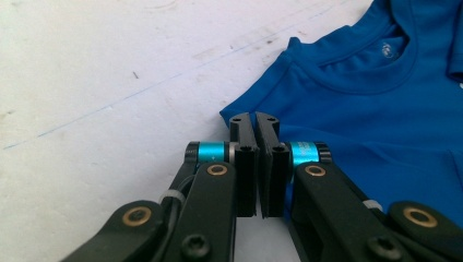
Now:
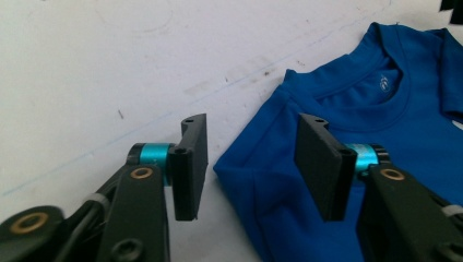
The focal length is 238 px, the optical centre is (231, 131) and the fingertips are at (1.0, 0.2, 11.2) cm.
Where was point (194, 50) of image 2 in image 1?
[201, 23]
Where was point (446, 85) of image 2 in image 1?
[456, 48]
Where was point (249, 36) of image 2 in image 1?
[252, 11]
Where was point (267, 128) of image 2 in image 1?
[271, 88]
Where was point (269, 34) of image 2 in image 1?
[271, 9]
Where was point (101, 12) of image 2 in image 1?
out of view
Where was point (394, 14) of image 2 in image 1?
out of view
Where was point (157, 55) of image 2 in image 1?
[167, 27]
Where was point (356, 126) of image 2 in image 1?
[358, 89]
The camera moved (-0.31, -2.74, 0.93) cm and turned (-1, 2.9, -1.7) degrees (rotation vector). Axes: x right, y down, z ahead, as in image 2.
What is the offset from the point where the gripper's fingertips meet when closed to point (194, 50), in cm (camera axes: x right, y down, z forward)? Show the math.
In image 1: (201, 23)
Lens distortion: small
Without the rotation = (201, 23) rotated by (1, -2.9, 1.7) degrees = (192, 16)
Parallax in y = 16 - 50 = -34 px
Pixels from centre = 16 - 131 = -115 px
Depth = (focal length · move down - pixels from centre · move ahead) / parallax = (238 · (-2.74) - (-115) · 0.93) / (-34) = (-652.12 - (-106.95)) / (-34) = -545.17 / (-34) = 16.0 cm
Right of the camera = (x - centre x) · depth / focal length = (194 - 231) · 16.0 / 238 = -2.5 cm
Down from the camera = (y - centre y) · depth / focal length = (50 - 131) · 16.0 / 238 = -5.4 cm
From the fingertips = (right, down, depth) - fingertips = (-2.5, -5.4, 16.0) - (1.0, 0.2, 11.2) = (-3.5, -5.6, 4.8) cm
Would closing now pinch that exact spot? no
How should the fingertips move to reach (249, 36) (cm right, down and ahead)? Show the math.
In image 1: (252, 11)
Lens distortion: small
Without the rotation = (252, 11) rotated by (1, -2.9, 1.7) degrees = (244, 7)
Parallax in y = 7 - 36 = -29 px
Pixels from centre = 7 - 131 = -124 px
Depth = (focal length · move down - pixels from centre · move ahead) / parallax = (238 · (-2.74) - (-124) · 0.93) / (-29) = (-652.12 - (-115.32)) / (-29) = -536.8 / (-29) = 18.5 cm
Right of the camera = (x - centre x) · depth / focal length = (249 - 231) · 18.5 / 238 = 1.4 cm
Down from the camera = (y - centre y) · depth / focal length = (36 - 131) · 18.5 / 238 = -7.4 cm
From the fingertips = (right, down, depth) - fingertips = (1.4, -7.4, 18.5) - (1.0, 0.2, 11.2) = (0.4, -7.6, 7.3) cm
Would closing now pinch that exact spot? no
